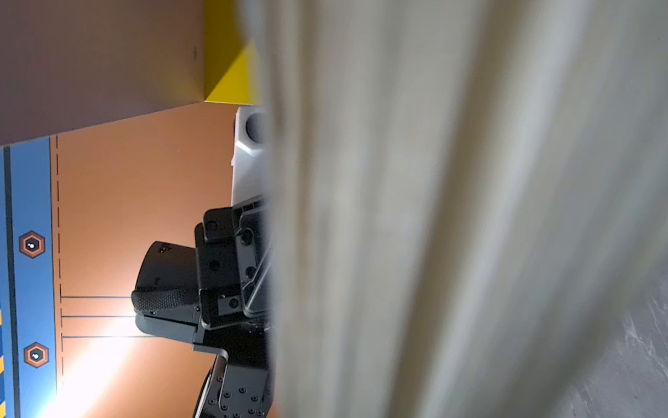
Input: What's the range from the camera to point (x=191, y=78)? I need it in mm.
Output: 272 millimeters
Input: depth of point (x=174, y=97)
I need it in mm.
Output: 238 millimeters
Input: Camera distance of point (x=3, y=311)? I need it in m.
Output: 0.701 meters
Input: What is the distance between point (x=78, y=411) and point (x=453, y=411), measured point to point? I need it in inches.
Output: 35.8 inches
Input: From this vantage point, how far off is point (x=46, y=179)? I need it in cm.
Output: 66.9 centimeters
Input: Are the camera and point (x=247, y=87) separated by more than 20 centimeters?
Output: yes
